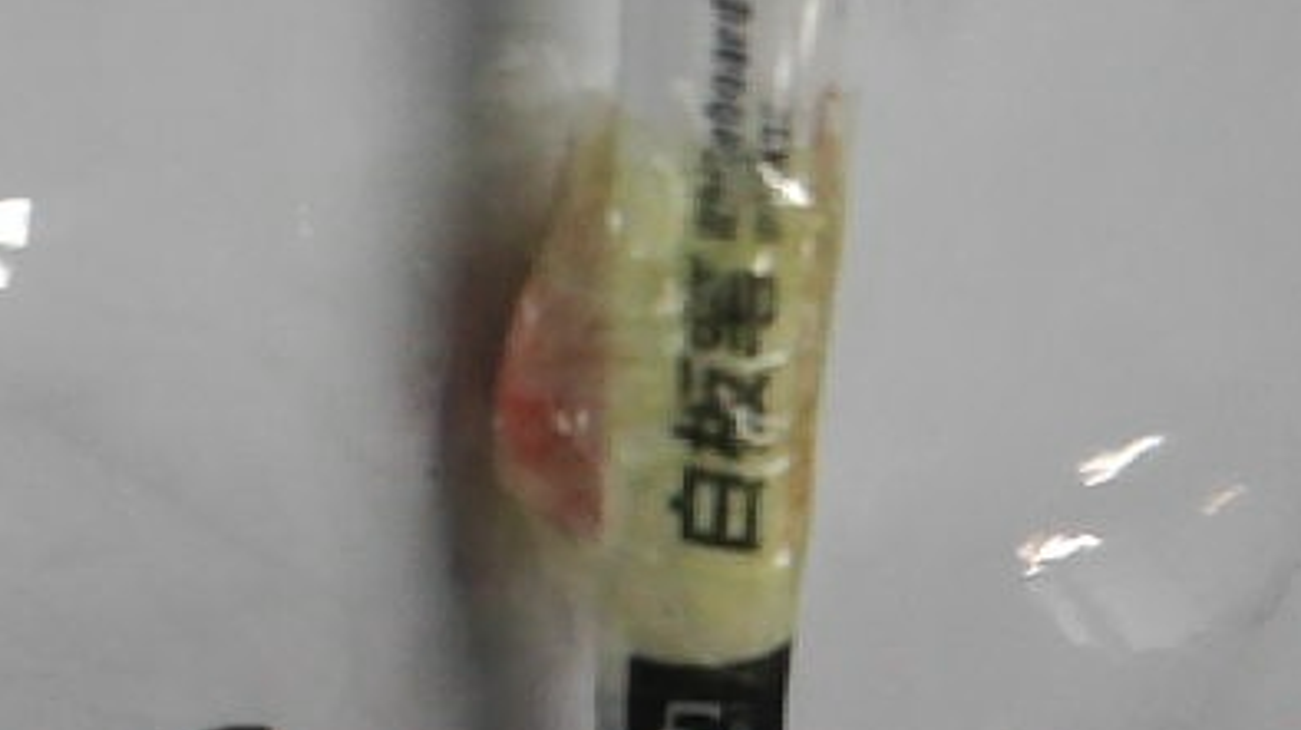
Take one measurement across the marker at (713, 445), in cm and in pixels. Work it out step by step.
True span: about 1.4 cm
Opposite edges: (604, 436), (811, 454)
Apparent span = sqrt((811 - 604)^2 + (454 - 436)^2) = 208 px
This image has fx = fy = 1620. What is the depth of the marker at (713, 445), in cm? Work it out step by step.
Depth = focal length * true span / apparent span = 1620 * 1.4 / 208 = 10.9 cm
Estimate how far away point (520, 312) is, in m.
0.118
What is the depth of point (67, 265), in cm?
10.0
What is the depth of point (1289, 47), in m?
0.197
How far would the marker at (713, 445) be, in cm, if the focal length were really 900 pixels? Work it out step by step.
Depth = focal length * true span / apparent span = 900 * 1.4 / 208 = 6.1 cm
